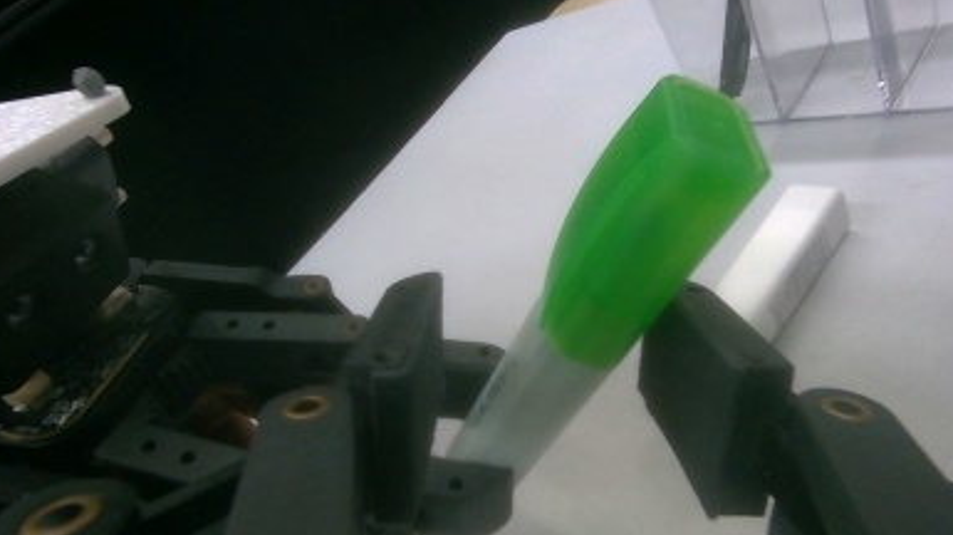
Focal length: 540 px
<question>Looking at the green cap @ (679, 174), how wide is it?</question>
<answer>1.8cm</answer>
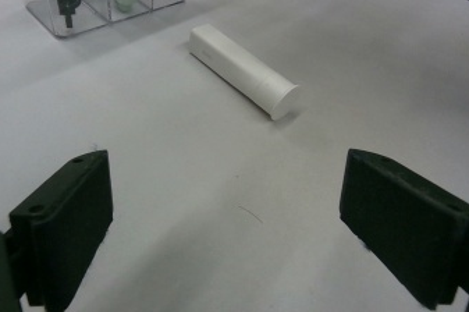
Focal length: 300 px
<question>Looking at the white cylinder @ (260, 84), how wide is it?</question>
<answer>2.3cm</answer>
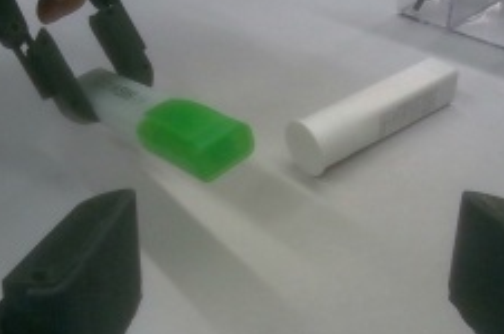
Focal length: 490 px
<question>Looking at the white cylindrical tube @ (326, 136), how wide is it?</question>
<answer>2.4cm</answer>
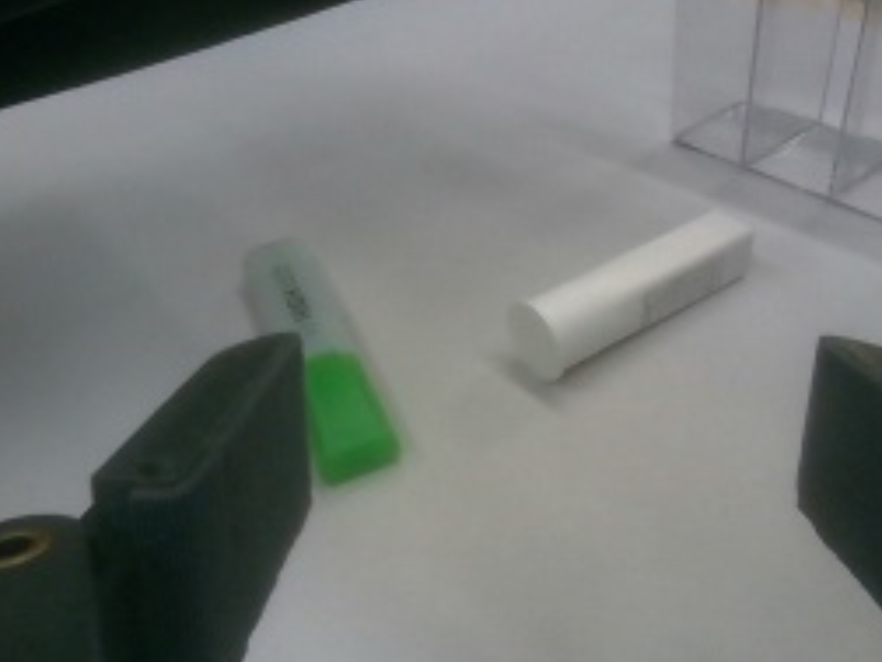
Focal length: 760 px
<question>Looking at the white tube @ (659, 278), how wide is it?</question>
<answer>2.4cm</answer>
